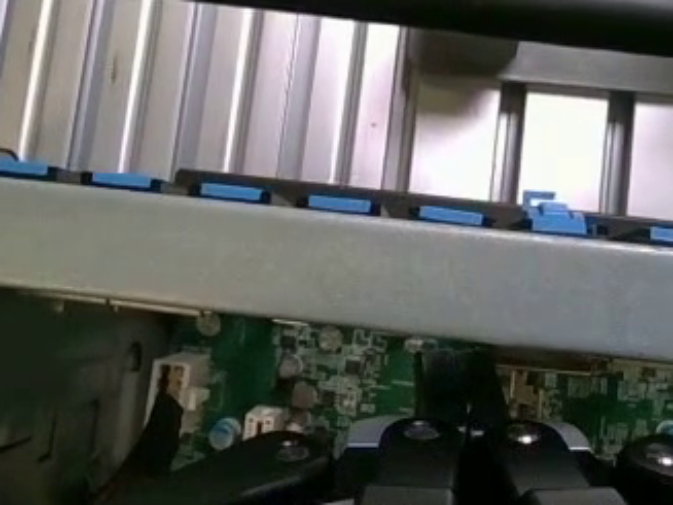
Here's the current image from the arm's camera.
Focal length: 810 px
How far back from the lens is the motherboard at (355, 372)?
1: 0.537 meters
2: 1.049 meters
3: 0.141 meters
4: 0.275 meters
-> 4
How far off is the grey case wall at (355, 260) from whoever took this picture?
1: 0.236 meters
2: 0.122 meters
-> 2
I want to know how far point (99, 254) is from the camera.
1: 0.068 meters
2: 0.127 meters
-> 2
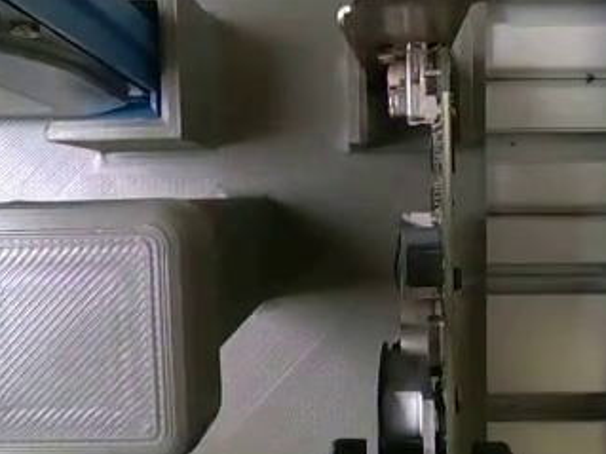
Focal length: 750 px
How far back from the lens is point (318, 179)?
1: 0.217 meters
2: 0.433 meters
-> 1
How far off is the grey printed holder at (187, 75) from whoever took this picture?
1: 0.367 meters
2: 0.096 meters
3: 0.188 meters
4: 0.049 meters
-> 3
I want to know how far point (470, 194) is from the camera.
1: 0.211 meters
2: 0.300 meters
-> 1
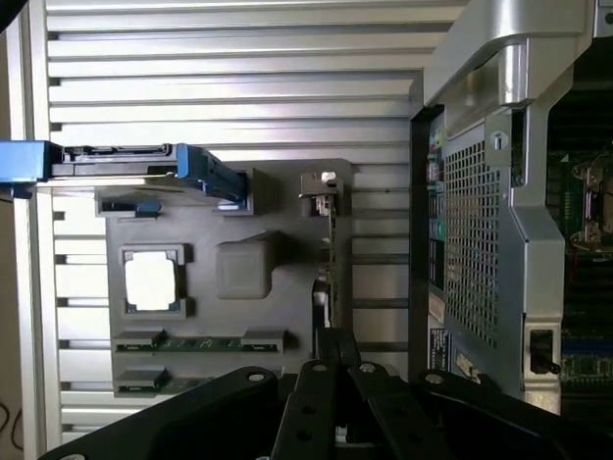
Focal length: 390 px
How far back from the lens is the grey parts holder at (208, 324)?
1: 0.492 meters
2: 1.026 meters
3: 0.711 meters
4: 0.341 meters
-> 4
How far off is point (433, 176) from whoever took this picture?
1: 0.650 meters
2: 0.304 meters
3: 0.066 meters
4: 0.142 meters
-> 2
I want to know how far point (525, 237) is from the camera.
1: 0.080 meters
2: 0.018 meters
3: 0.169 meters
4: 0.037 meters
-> 3
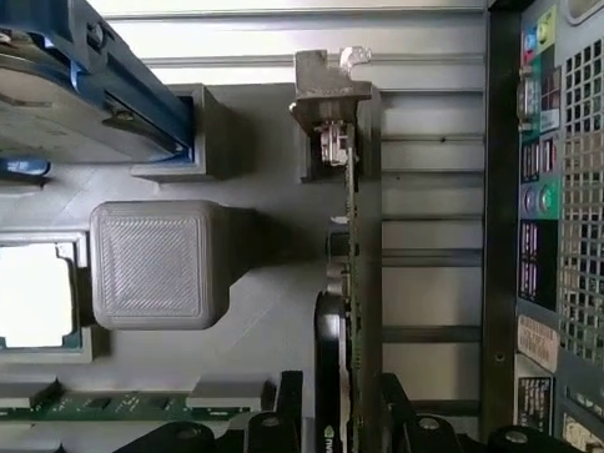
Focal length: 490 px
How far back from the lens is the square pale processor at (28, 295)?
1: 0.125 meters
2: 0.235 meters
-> 2
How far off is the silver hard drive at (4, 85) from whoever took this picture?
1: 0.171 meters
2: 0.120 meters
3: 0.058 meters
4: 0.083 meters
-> 2
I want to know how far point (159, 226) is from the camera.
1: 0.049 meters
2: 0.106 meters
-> 2
